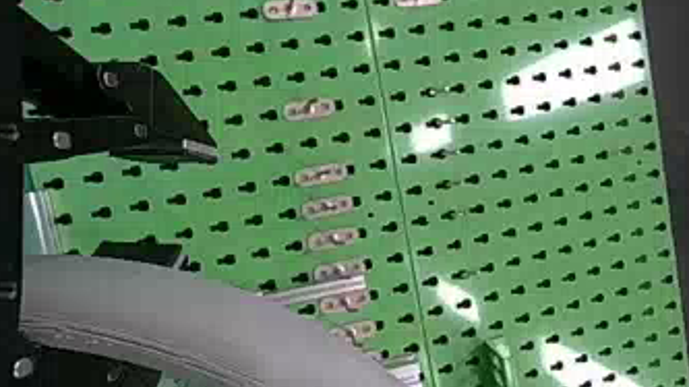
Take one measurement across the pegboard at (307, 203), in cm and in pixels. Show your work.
Actual span ≈ 99.7 cm
Edge pixels: (54, 203), (667, 203)
Apparent span = 667 - 54 = 613 px
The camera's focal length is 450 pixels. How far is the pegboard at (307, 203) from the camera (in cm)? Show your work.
Distance = focal length * actual span / apparent span = 450 * 99.7 / 613 = 73.2 cm
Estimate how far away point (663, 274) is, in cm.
82.1
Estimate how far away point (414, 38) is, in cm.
71.4
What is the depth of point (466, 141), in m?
0.735
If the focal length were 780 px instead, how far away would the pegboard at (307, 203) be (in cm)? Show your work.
Distance = focal length * actual span / apparent span = 780 * 99.7 / 613 = 126.9 cm
